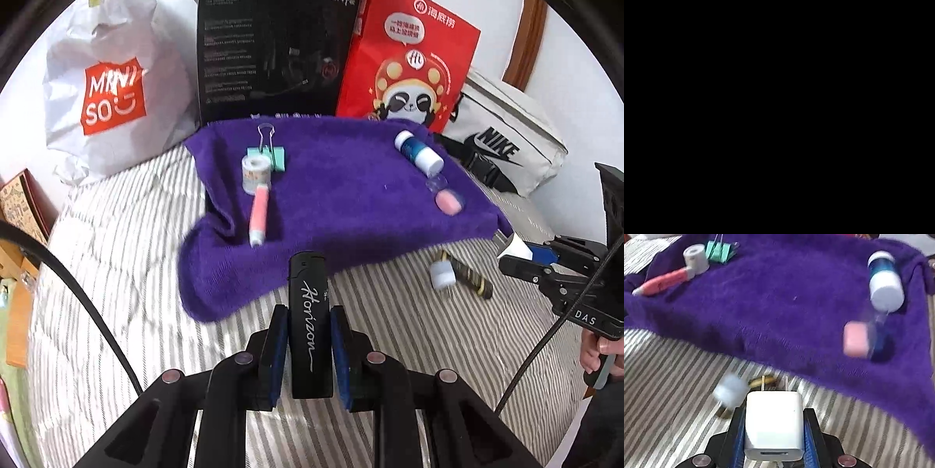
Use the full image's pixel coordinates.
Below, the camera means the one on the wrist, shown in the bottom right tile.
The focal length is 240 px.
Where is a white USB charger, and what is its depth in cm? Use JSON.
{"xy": [772, 425], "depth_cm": 10.3}
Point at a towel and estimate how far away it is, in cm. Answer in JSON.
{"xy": [778, 299], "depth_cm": 25.2}
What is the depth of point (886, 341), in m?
0.211
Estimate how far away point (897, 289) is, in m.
0.209
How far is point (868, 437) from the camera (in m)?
0.161
